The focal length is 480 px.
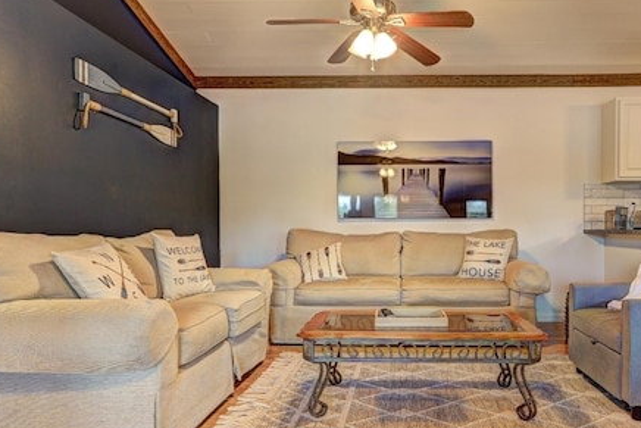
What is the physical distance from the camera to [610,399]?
7.78 ft

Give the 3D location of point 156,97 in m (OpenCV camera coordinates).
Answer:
(-1.23, -0.88, 3.91)

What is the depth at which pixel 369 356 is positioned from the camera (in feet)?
7.22

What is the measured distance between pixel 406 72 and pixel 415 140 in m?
0.65

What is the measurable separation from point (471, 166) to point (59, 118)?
11.2 feet

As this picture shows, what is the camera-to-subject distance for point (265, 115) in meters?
5.03

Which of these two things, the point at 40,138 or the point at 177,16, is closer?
the point at 40,138

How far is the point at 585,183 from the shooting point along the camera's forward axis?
4.48m

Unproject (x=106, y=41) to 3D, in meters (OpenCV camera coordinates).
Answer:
(-1.34, -1.09, 3.30)

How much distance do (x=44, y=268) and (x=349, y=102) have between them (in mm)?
3293

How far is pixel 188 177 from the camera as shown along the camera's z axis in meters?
4.41

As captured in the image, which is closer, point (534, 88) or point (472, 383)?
point (472, 383)

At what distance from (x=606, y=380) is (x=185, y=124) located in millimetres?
3750

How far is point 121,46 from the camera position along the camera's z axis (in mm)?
3459

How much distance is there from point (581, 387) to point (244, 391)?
1.94 meters

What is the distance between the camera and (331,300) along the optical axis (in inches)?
149

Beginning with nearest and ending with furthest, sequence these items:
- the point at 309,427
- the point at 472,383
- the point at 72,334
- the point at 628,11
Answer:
the point at 72,334 < the point at 309,427 < the point at 472,383 < the point at 628,11

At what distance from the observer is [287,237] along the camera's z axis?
4796 mm

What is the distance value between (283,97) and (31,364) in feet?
11.9

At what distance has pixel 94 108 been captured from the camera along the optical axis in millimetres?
3057

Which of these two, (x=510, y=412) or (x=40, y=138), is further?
(x=40, y=138)

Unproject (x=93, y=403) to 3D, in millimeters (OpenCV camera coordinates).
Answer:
(-872, 741, 1961)

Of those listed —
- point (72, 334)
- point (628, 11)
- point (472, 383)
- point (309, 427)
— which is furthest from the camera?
point (628, 11)
